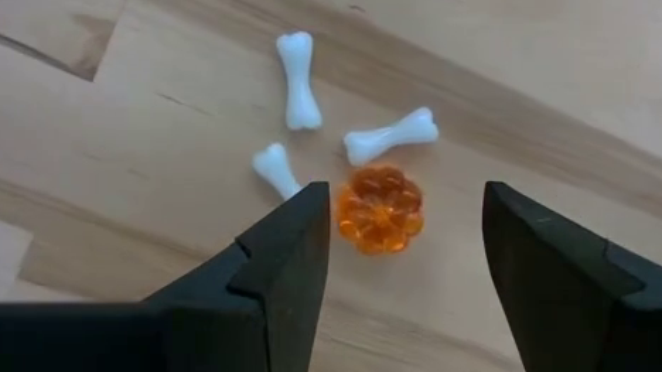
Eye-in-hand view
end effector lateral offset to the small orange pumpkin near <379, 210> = 0.8 centimetres left
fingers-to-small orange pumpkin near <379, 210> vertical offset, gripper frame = 0.7 centimetres down
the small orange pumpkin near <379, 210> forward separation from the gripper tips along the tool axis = 1.1 centimetres
